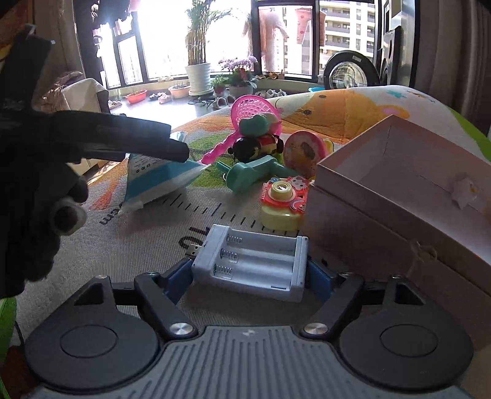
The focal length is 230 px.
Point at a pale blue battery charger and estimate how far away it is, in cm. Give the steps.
Pixel: (252, 261)
Edge pixels: (245, 293), (254, 232)
Span in the image = sqrt((254 - 245)**2 + (293 - 232)**2) = 62 px
Actual span ~ 3.5 cm
Depth = focal length * actual span / span in the image = 230 * 3.5 / 62 = 13.0 cm
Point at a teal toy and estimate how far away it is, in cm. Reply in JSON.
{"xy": [252, 175], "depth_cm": 23.3}
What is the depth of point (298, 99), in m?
0.41
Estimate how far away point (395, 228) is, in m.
0.13
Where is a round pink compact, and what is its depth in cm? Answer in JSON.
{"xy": [304, 153], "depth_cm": 23.6}
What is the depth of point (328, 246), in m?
0.17
